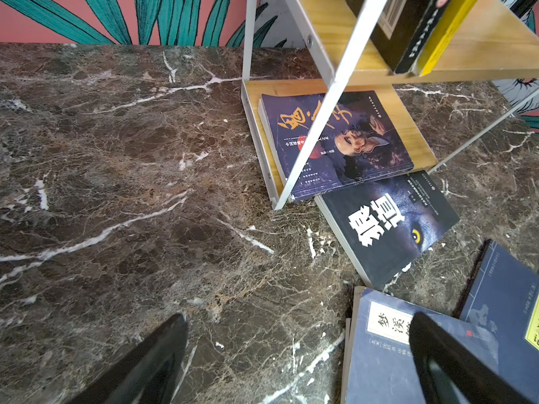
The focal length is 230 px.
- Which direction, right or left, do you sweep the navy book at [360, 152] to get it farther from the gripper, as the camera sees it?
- right
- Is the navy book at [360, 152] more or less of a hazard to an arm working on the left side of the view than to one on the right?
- less
